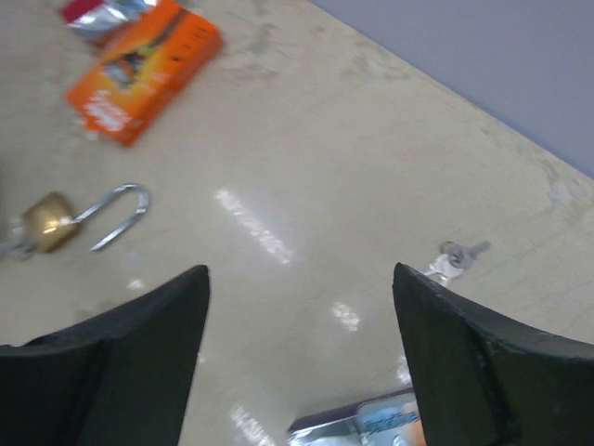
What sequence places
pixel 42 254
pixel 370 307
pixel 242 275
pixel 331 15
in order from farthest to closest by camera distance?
1. pixel 331 15
2. pixel 42 254
3. pixel 242 275
4. pixel 370 307

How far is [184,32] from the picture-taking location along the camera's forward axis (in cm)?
42.5

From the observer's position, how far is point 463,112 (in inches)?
14.51

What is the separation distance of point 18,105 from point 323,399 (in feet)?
1.69

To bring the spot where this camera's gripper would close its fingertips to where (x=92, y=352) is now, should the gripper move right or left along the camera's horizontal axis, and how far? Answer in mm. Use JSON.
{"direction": "left", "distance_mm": 38}

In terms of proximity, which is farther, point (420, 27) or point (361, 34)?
point (361, 34)

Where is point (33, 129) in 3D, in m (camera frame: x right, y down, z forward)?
(-0.338, -0.124, 0.451)

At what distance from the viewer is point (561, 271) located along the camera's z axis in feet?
1.03

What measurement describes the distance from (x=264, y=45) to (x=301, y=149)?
0.15 metres

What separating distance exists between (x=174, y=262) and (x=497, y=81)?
362 mm

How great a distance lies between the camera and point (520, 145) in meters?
0.35

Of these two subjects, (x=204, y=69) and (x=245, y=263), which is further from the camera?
(x=204, y=69)

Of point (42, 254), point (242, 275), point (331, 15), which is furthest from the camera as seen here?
point (331, 15)

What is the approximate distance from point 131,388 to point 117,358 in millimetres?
11

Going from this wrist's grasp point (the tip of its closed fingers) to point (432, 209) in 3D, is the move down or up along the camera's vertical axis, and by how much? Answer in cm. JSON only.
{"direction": "up", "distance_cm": 3.6}

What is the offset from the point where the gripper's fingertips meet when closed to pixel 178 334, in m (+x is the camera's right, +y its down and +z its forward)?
(-0.037, 0.015, -0.037)

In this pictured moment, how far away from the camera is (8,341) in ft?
1.23

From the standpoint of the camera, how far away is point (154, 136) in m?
0.42

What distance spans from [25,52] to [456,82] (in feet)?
1.82

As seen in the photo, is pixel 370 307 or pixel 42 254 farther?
pixel 42 254

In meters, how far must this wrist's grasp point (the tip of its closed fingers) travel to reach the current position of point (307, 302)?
0.20

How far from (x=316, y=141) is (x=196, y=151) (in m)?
0.14

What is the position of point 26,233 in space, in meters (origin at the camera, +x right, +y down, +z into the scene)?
(-0.314, 0.006, 0.407)

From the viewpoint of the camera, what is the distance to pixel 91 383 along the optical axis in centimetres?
6.7

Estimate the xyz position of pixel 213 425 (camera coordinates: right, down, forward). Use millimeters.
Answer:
(-81, 175, 323)

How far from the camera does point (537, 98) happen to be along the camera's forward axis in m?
0.33

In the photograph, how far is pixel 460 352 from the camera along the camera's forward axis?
85 millimetres
